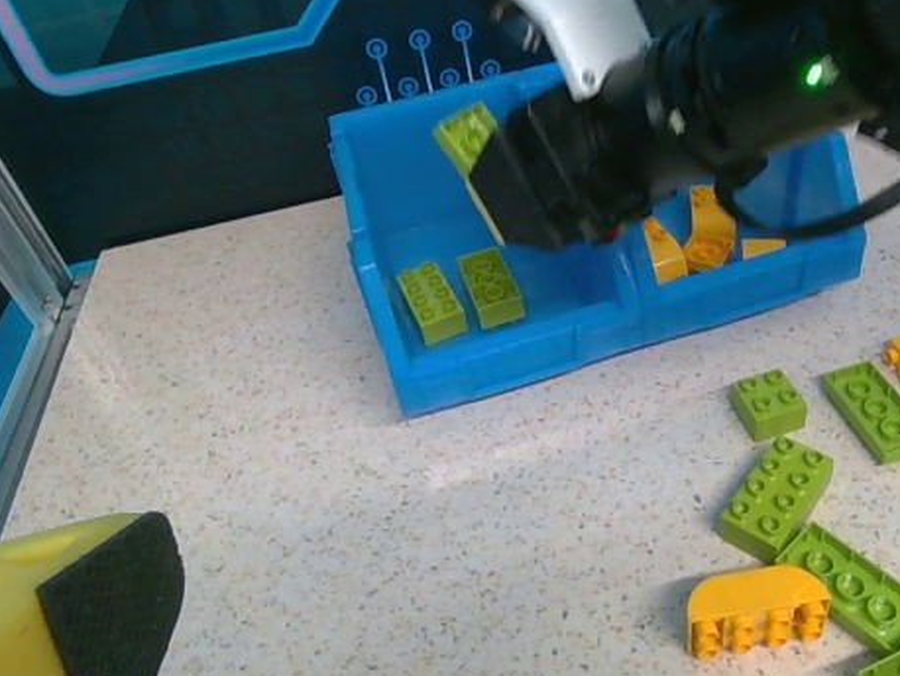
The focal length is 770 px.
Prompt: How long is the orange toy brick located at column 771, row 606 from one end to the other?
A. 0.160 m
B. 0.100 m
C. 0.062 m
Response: C

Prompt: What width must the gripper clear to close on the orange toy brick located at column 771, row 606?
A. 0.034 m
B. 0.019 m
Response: A

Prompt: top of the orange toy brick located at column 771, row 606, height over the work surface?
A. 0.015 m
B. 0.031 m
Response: B

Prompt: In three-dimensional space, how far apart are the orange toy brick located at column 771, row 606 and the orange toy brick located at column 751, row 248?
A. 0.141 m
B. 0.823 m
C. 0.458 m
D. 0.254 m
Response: D

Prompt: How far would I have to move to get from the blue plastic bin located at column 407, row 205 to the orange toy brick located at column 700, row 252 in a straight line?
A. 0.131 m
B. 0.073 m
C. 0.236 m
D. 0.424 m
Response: C

